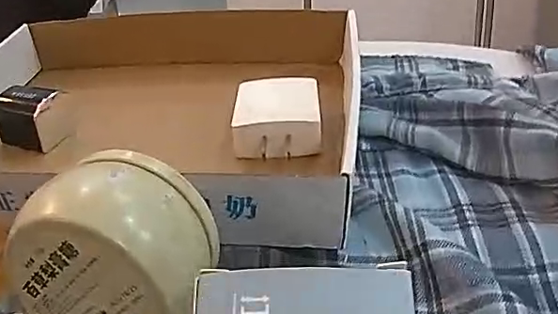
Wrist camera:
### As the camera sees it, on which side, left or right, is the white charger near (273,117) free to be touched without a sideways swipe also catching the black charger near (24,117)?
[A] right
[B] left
[A] right

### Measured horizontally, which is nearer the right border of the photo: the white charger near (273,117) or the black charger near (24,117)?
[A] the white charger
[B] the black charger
[A] the white charger

